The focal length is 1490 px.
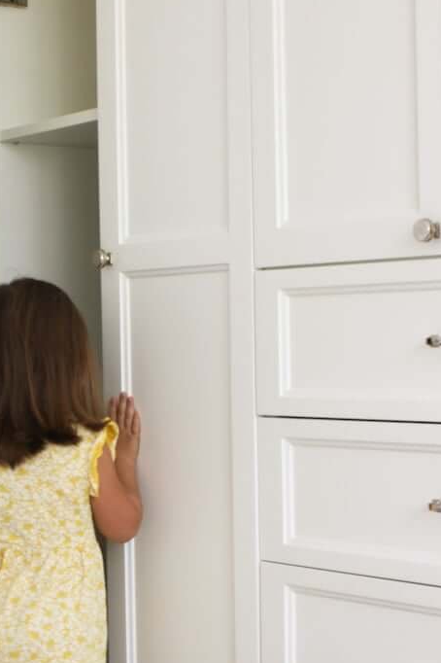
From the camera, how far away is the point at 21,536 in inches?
90.1

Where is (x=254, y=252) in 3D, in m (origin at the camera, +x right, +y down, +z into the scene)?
(0.05, -0.12, 2.22)

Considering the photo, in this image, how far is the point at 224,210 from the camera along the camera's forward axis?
2.29 m

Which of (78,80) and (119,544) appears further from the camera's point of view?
(78,80)

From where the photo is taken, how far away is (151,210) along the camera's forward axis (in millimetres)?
2425

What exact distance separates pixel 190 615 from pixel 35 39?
116 cm

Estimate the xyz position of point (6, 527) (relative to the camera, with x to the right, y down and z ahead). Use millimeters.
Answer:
(-332, 304, 2293)

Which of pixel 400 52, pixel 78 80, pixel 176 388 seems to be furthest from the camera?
pixel 78 80

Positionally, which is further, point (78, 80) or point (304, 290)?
point (78, 80)

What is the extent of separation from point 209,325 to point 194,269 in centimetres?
9

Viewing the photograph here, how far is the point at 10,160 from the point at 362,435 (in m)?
1.05

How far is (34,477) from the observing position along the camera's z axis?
225 centimetres

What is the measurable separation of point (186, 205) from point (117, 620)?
703 mm

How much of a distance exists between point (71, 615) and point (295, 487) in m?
0.41

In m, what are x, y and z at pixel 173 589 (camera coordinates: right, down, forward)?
(-0.08, 0.41, 2.38)

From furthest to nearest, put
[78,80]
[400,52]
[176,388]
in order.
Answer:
[78,80] > [176,388] > [400,52]

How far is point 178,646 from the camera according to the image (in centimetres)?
237

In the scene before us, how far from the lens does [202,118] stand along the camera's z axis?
2.33 metres

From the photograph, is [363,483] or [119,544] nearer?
[363,483]

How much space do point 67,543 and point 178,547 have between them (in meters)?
0.19

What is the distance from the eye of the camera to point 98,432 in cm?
228

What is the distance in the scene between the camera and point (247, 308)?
2.23 metres

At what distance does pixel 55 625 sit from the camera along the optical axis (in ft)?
7.40
